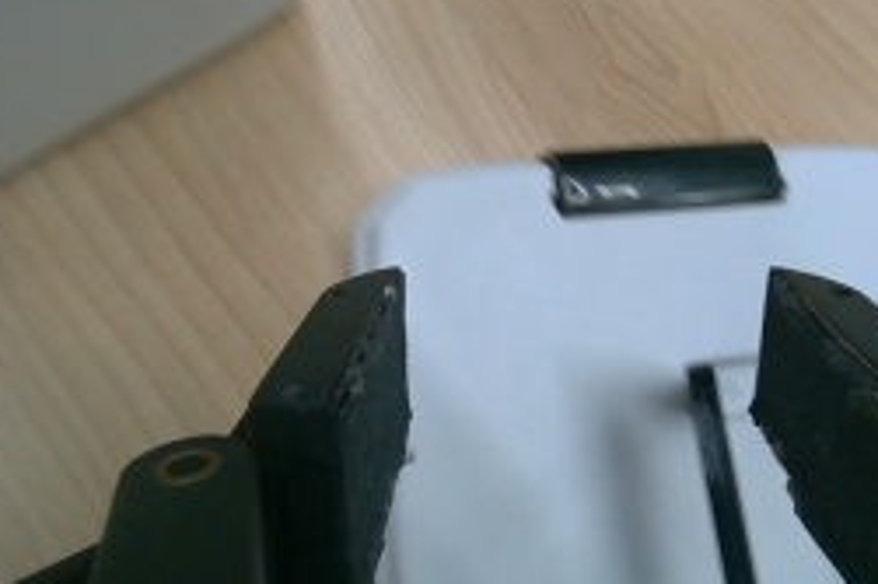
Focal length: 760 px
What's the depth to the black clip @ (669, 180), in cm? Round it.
Looks like 22 cm.

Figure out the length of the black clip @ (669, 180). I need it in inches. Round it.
That's around 3 in.

